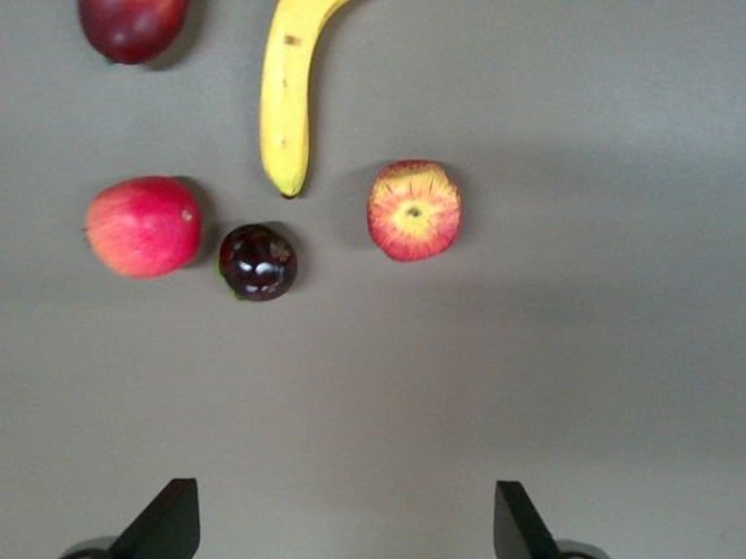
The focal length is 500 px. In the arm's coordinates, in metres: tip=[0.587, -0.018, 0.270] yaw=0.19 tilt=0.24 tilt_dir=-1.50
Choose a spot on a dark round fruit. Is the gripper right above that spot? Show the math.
Dark round fruit: pixel (257, 260)
Where the gripper would land: (374, 286)
Error right in the picture: about -0.084 m
Error up in the picture: about 0.035 m
Picture right, in the arm's axes = (cos(yaw), sin(yaw)) = (cos(0.19), sin(0.19)) = (0.982, 0.189)
Picture up, in the arm's axes = (-sin(yaw), cos(yaw)) = (-0.189, 0.982)
Move = error right * picture right + error up * picture up = -0.084 * (0.982, 0.189) + 0.035 * (-0.189, 0.982) = (-0.089, 0.018) m
Goal = tip + move = (0.587, -0.018) + (-0.089, 0.018) = (0.498, 0.000) m
Distance to move = sqrt((-0.089)^2 + 0.018^2) = 0.091 m
Lined up (within 0.02 m)? 0.091 >= 0.02, so no
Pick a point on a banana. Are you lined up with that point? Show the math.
Banana: pixel (297, 25)
Where the gripper would land: (374, 286)
Error right in the picture: about -0.045 m
Error up in the picture: about 0.190 m
Picture right, in the arm's axes = (cos(yaw), sin(yaw)) = (cos(0.19), sin(0.19)) = (0.982, 0.189)
Picture up, in the arm's axes = (-sin(yaw), cos(yaw)) = (-0.189, 0.982)
Move = error right * picture right + error up * picture up = -0.045 * (0.982, 0.189) + 0.190 * (-0.189, 0.982) = (-0.080, 0.178) m
Goal = tip + move = (0.587, -0.018) + (-0.080, 0.178) = (0.507, 0.160) m
Distance to move = sqrt((-0.080)^2 + 0.178^2) = 0.195 m
Lined up (within 0.02 m)? 0.195 >= 0.02, so no
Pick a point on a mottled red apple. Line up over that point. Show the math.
Mottled red apple: pixel (144, 219)
Where the gripper would land: (374, 286)
Error right in the picture: about -0.157 m
Error up in the picture: about 0.068 m
Picture right, in the arm's axes = (cos(yaw), sin(yaw)) = (cos(0.19), sin(0.19)) = (0.982, 0.189)
Picture up, in the arm's axes = (-sin(yaw), cos(yaw)) = (-0.189, 0.982)
Move = error right * picture right + error up * picture up = -0.157 * (0.982, 0.189) + 0.068 * (-0.189, 0.982) = (-0.167, 0.037) m
Goal = tip + move = (0.587, -0.018) + (-0.167, 0.037) = (0.420, 0.019) m
Distance to move = sqrt((-0.167)^2 + 0.037^2) = 0.171 m
Already lined up (within 0.02 m)? 0.171 >= 0.02, so no
